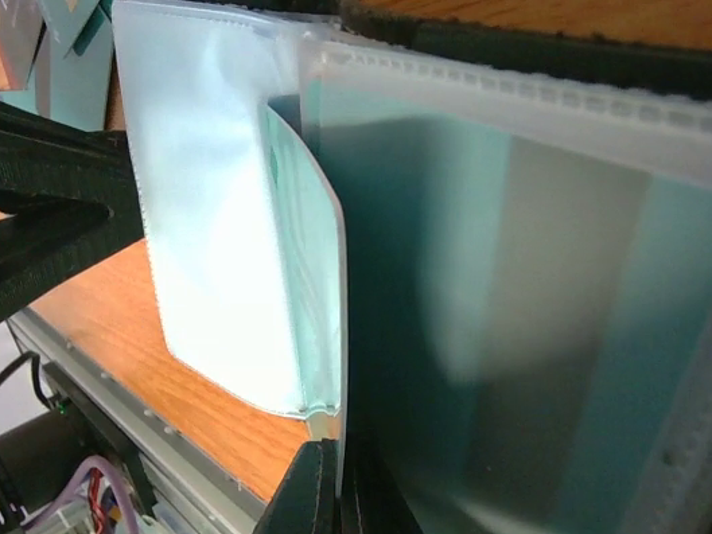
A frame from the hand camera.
<question>Straight-line distance, the spot at pixel column 240, row 188 to the spot at pixel column 697, row 452, in centimeters? Just the number.</question>
<answer>8.6</answer>
<question>The spot at pixel column 697, row 452 vs the spot at pixel column 222, row 182: is the first one farther from the camera? True or false?</question>
<answer>False.</answer>
<question>Judging from the image, how far is the spot at pixel column 268, row 43 from the spot at pixel column 389, row 517, in centimeters? Just the number.</question>
<answer>7.3</answer>
